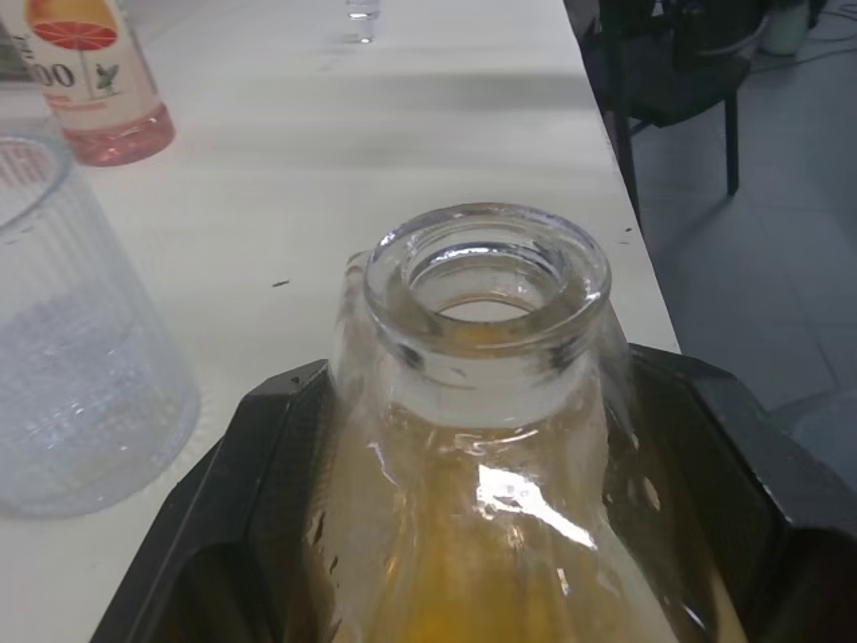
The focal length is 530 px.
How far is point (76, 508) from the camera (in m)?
0.16
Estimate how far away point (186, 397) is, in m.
0.18
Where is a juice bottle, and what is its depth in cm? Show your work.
Pixel: (78, 47)
Edge pixels: (44, 94), (138, 44)
Size in the image = √((138 − 44)² + (94 − 44)²) = 106 px
Physical size ≈ 5.9 cm
Distance from the camera = focal length × physical size / size in the image = 530 × 5.9 / 106 = 29.5 cm
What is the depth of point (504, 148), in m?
0.32
